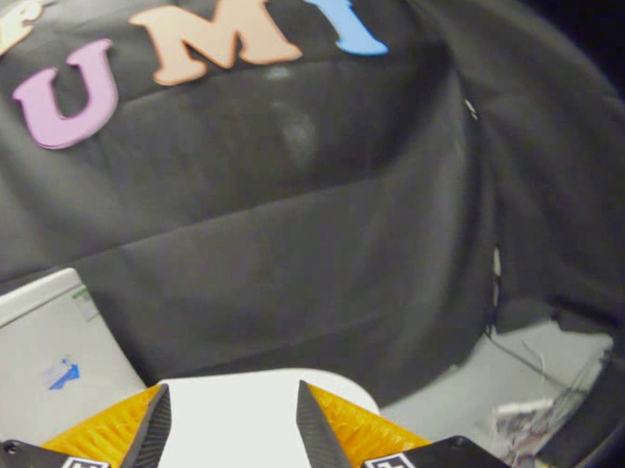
Range to the black cloth wall at pixel column 286, row 234 in centimeters?
Answer: Approx. 67.9 cm
What's the distance to the pale floor at pixel column 471, row 391 from the camera position in centimeters?
Answer: Approx. 65.1 cm
Find the difference in distance from the camera, the surface at column 456, row 155 versus the cistern at pixel column 36, row 359. Use centimeters.
Answer: Approx. 55.8 cm
Depth check: which is nearer the camera, the surface at column 150, row 79 or the surface at column 427, row 227?
Answer: The surface at column 150, row 79
What's the distance to the surface at column 251, row 241 from the camera position in centimeters?
Answer: Approx. 65.8 cm
Estimate depth: the surface at column 188, row 160. Use centimeters.
Answer: Approx. 59.6 cm
